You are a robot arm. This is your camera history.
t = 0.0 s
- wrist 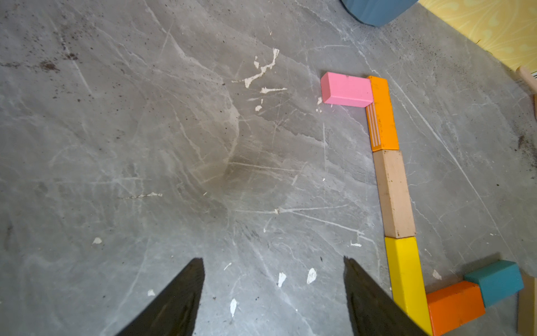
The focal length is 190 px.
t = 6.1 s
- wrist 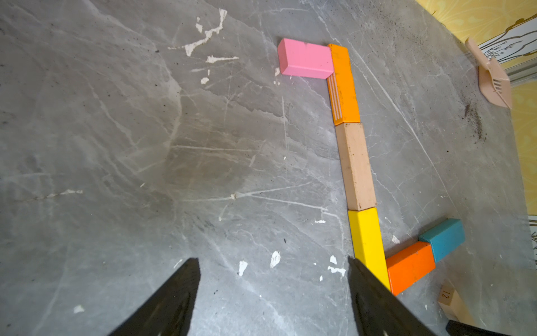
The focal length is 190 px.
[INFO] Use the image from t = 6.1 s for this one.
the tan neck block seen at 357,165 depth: 202 mm
